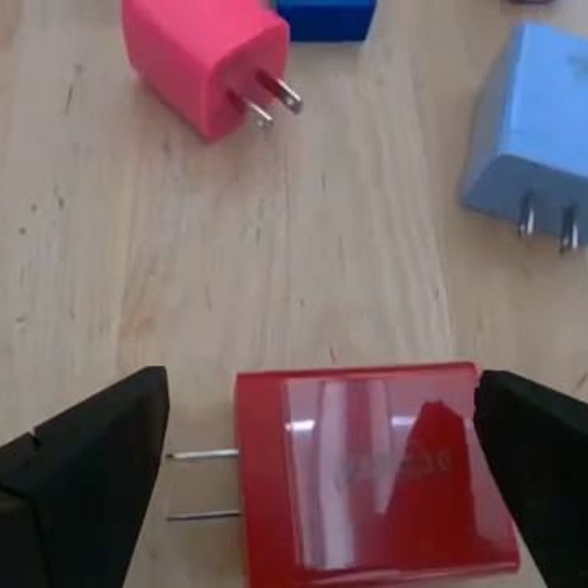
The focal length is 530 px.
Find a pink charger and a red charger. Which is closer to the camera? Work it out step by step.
Pink charger: pixel (203, 59), depth ≈ 14.2 cm
Red charger: pixel (376, 467), depth ≈ 11.1 cm
Depths: 11.1 < 14.2
Closer to the camera: red charger
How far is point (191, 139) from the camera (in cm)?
16.8
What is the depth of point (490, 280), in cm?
15.8
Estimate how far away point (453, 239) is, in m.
0.162
